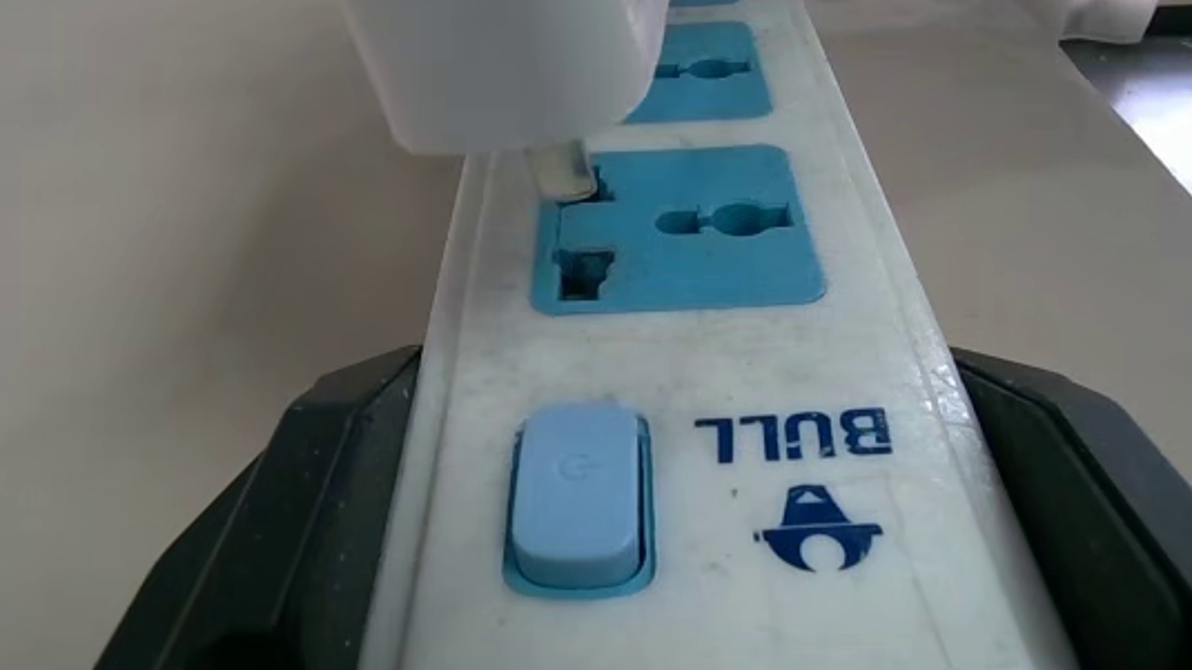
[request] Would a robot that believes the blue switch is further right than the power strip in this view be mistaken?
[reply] yes
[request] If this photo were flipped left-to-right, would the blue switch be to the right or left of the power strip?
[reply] right
